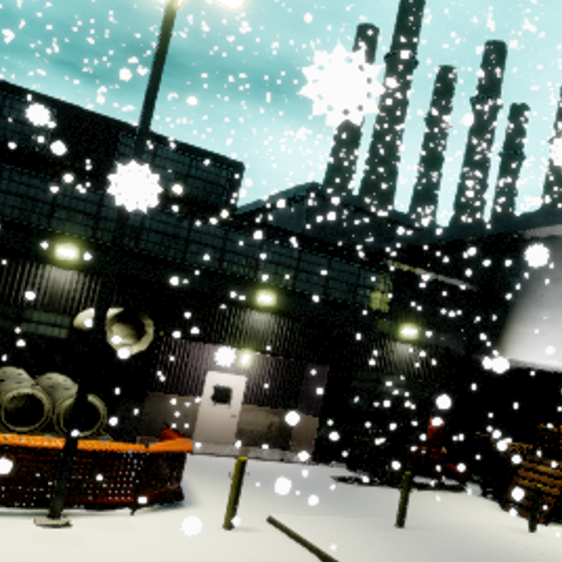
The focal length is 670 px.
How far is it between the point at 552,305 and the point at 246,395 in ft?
39.2

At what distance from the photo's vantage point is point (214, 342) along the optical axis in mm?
22085

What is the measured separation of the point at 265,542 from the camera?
12261 millimetres

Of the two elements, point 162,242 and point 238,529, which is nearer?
point 238,529

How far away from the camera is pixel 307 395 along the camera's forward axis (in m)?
25.2

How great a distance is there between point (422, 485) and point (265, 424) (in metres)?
6.66

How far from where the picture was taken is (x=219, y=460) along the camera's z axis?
21.2 m

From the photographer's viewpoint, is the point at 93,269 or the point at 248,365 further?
the point at 248,365

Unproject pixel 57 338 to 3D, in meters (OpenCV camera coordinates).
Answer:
(-6.22, 1.76, 21.02)

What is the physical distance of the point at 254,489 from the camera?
17.2 meters

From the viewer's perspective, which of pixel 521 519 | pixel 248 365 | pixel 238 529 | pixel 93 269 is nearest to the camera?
pixel 238 529

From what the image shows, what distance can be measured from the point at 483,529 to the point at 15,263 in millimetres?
14624

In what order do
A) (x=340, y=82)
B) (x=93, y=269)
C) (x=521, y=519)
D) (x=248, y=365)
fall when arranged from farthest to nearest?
(x=248, y=365) > (x=93, y=269) > (x=521, y=519) > (x=340, y=82)

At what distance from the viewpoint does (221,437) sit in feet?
80.8

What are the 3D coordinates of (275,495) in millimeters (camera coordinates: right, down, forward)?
(-26, 5381, 16766)

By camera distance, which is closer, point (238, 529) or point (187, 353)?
point (238, 529)

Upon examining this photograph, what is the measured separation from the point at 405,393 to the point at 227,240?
847cm

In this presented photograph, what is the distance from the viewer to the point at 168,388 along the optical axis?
24.0 meters

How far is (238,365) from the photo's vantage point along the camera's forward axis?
25.0 m

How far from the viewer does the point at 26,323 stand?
20.7 metres

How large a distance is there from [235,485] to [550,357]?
15.3 m

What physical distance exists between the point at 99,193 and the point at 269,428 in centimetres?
1016

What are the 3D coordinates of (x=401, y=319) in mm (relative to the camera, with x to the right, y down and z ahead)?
(4745, 1552, 25378)
